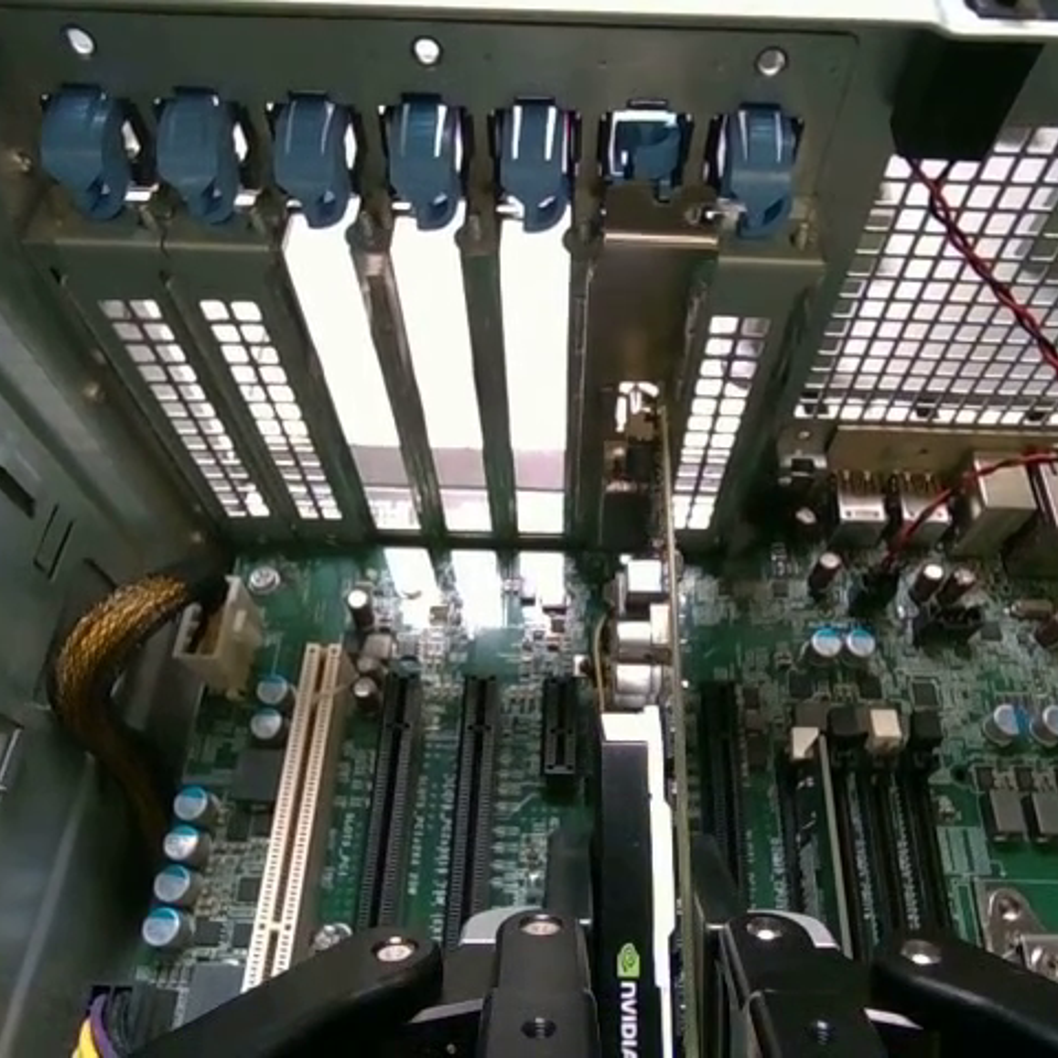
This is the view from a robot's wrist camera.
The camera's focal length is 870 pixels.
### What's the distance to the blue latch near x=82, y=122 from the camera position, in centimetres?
~15.1 centimetres

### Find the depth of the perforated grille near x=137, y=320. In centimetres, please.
~17.6 centimetres

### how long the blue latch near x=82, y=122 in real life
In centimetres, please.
~2.1 centimetres

